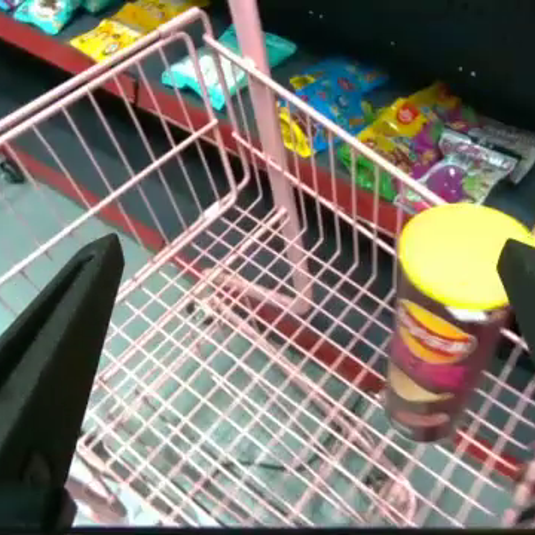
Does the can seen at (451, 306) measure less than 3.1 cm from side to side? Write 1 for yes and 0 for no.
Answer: 0
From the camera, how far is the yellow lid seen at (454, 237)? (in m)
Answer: 0.25 m
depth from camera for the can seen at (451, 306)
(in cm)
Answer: 24 cm
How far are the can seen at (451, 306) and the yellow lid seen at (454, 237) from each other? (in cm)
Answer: 4 cm
